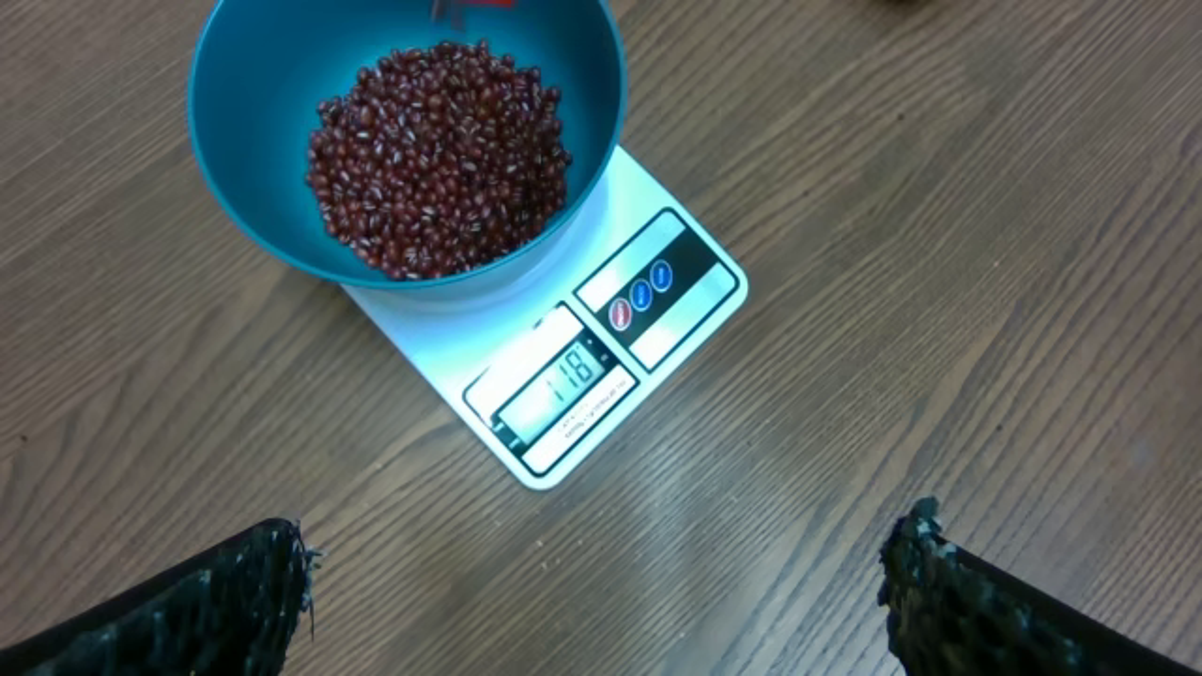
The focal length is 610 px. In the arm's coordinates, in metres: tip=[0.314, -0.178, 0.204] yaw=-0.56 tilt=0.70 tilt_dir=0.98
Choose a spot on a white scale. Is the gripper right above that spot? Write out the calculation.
White scale: at (545, 355)
Where the gripper would land: (590, 510)
Gap right in the picture ≈ -0.022 m
Gap up in the picture ≈ 0.073 m
Picture right, in the arm's axes = (cos(yaw), sin(yaw)) = (cos(-0.56), sin(-0.56)) = (0.847, -0.531)
Picture up, in the arm's axes = (-sin(yaw), cos(yaw)) = (0.531, 0.847)
Move = gap right × picture right + gap up × picture up = -0.022 × (0.847, -0.531) + 0.073 × (0.531, 0.847) = (0.020, 0.074) m
Goal = tip + move = (0.314, -0.178) + (0.020, 0.074) = (0.334, -0.104) m
Distance to move = √(0.020² + 0.074²) = 0.077 m
Lined up (within 0.02 m)? 0.077 ≥ 0.02, so no
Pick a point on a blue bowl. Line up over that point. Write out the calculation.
Blue bowl: at (282, 47)
Where the gripper would land: (590, 510)
Gap right in the picture ≈ -0.138 m
Gap up in the picture ≈ 0.198 m
Picture right, in the arm's axes = (cos(yaw), sin(yaw)) = (cos(-0.56), sin(-0.56)) = (0.847, -0.531)
Picture up, in the arm's axes = (-sin(yaw), cos(yaw)) = (0.531, 0.847)
Move = gap right × picture right + gap up × picture up = -0.138 × (0.847, -0.531) + 0.198 × (0.531, 0.847) = (-0.012, 0.241) m
Goal = tip + move = (0.314, -0.178) + (-0.012, 0.241) = (0.302, 0.063) m
Distance to move = √((-0.012)² + 0.241²) = 0.241 m
Already lined up (within 0.02 m)? 0.241 ≥ 0.02, so no
